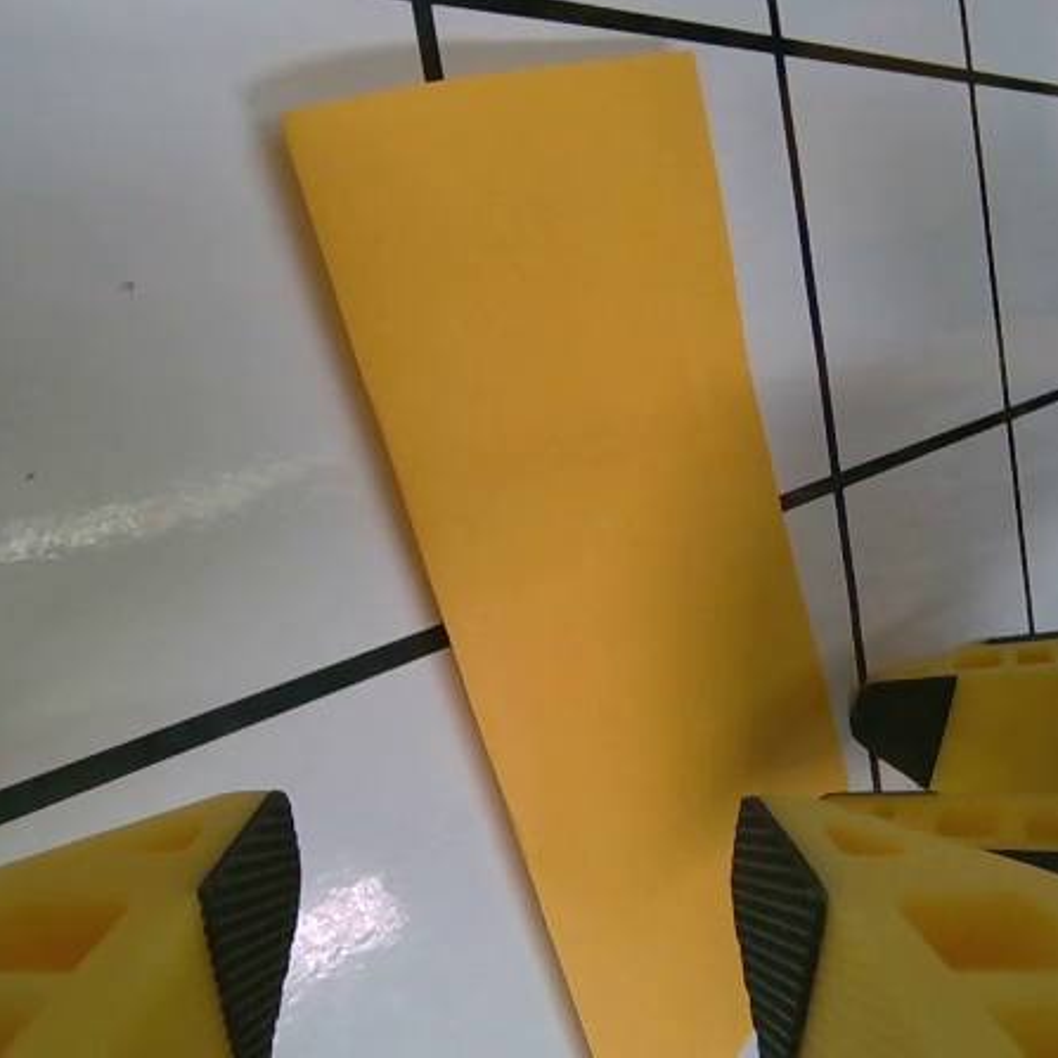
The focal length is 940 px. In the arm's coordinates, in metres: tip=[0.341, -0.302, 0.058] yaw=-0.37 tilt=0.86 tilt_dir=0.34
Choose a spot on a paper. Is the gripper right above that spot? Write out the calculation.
Paper: at (524, 235)
Spot straight below the gripper: (286, 757)
Gap right in the image ≈ 0.042 m
Gap up in the image ≈ 0.082 m
Image right, in the arm's axes = (cos(yaw), sin(yaw)) = (cos(-0.37), sin(-0.37)) = (0.932, -0.362)
Image up, in the arm's axes = (-sin(yaw), cos(yaw)) = (0.362, 0.932)
Move = gap right × image right + gap up × image up = 0.042 × (0.932, -0.362) + 0.082 × (0.362, 0.932) = (0.069, 0.061) m
Goal = tip + move = (0.341, -0.302) + (0.069, 0.061) = (0.410, -0.241) m
Length of the move = √(0.069² + 0.061²) = 0.092 m
Lined up (within 0.02 m)? 0.092 ≥ 0.02, so no
